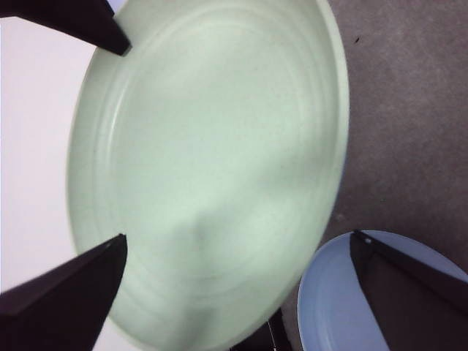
fingertips—the pale green round plate at x=208, y=144 distance? Measure in m. -> 0.079
